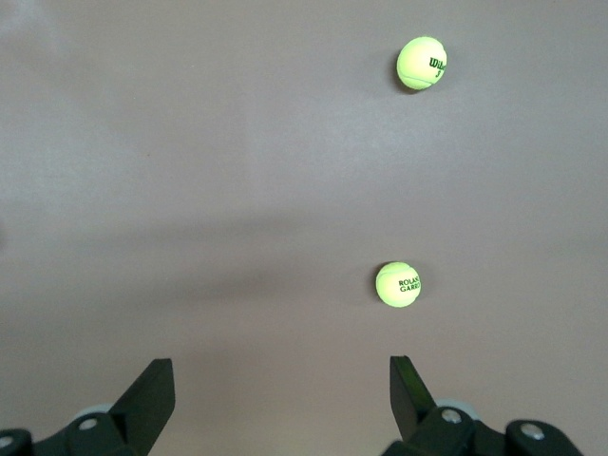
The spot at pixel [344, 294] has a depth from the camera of 605 millimetres.
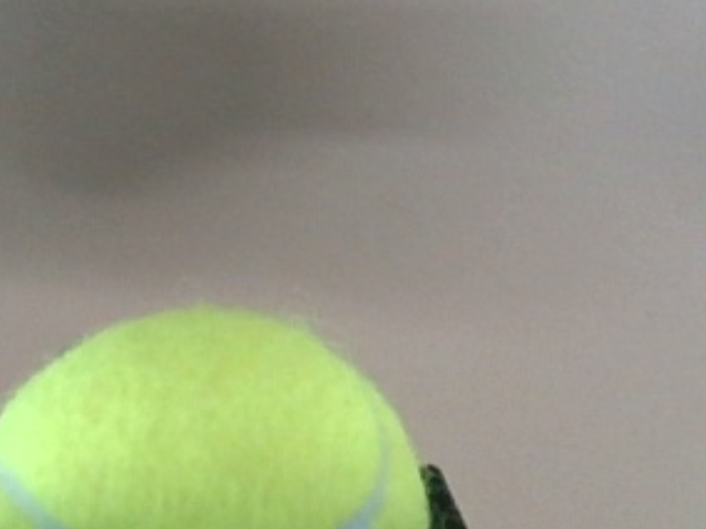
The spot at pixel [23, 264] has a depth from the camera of 327 millimetres.
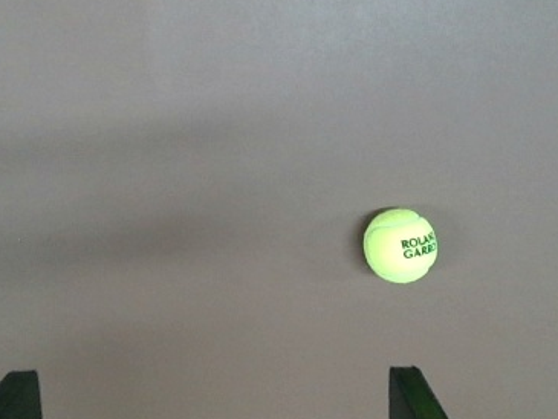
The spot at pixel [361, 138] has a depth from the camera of 567 millimetres.
